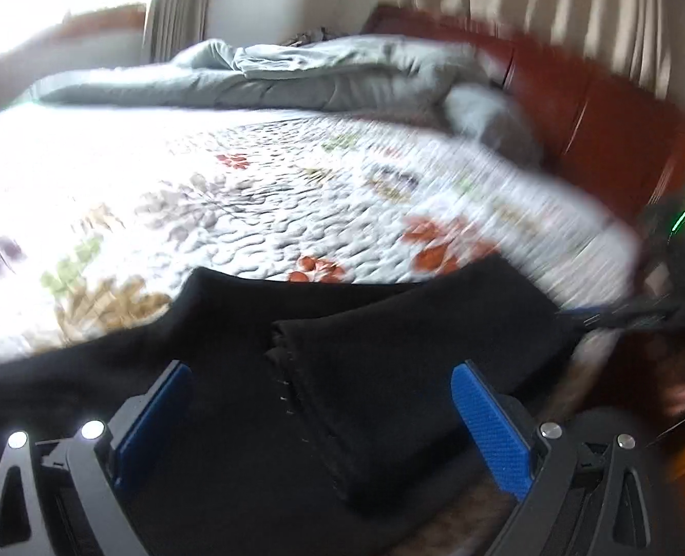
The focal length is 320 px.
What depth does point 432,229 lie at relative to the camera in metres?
0.40

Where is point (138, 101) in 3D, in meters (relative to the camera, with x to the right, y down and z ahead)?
(-0.672, -0.600, 0.773)

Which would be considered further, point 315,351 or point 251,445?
point 315,351

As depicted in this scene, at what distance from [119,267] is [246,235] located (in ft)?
0.45

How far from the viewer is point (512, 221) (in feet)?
1.59

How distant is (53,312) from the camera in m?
0.18

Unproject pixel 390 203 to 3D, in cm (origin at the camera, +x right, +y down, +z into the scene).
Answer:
(6.8, -10.4, 43.1)

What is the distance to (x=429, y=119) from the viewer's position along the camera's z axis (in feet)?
2.79

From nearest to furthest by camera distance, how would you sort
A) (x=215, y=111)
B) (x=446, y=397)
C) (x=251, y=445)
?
(x=251, y=445)
(x=446, y=397)
(x=215, y=111)

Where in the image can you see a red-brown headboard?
(603, 111)

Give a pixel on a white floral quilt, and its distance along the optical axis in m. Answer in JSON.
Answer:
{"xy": [269, 188], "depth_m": 0.399}

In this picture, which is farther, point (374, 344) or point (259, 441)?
point (374, 344)

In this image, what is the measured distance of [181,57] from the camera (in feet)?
3.30

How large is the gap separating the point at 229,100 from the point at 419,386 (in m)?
0.96

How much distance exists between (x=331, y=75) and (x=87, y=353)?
36.57 inches

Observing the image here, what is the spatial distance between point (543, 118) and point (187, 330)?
4.256 ft

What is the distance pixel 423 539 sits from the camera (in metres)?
0.14

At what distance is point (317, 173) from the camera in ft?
1.54

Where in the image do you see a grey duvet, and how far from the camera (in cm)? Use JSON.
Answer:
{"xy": [321, 75], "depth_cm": 79.8}

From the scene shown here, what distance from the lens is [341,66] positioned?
30.89 inches
